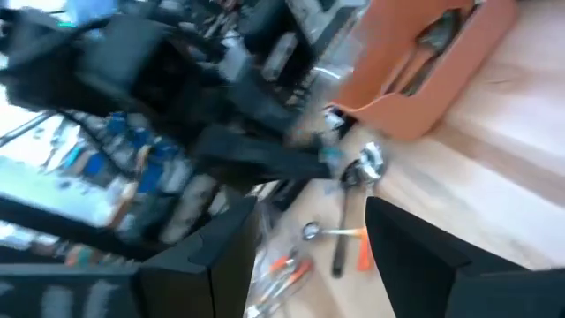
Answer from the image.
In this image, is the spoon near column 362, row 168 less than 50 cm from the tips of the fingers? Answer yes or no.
Yes
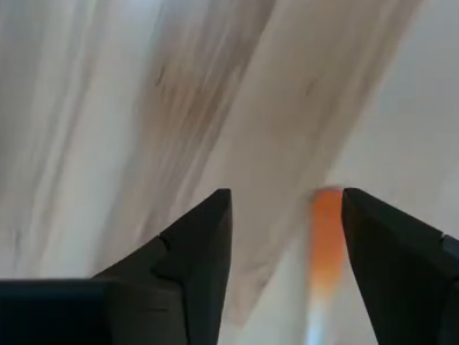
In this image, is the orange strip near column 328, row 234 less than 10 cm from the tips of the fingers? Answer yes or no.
Yes
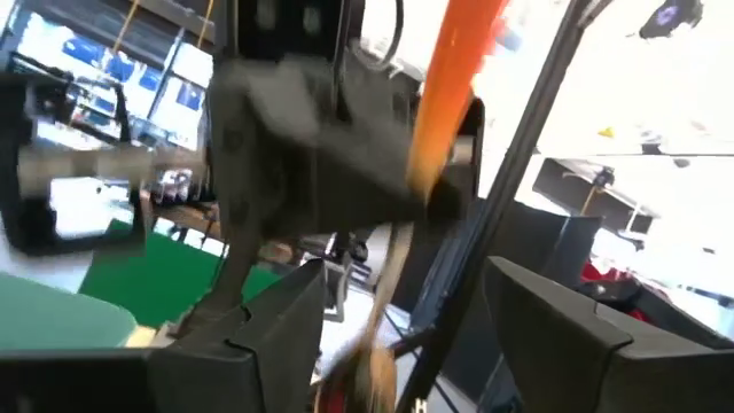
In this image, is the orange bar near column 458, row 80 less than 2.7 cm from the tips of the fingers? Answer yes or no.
No
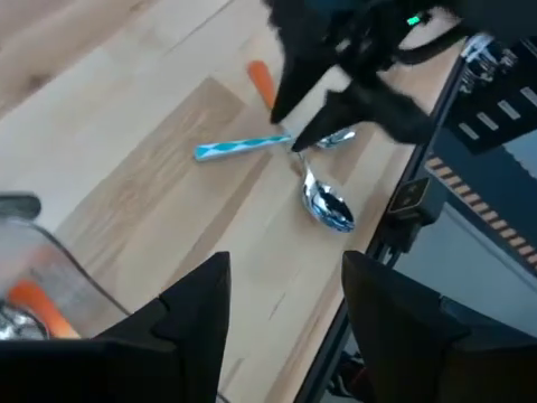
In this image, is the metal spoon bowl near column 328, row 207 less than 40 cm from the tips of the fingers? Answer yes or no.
Yes
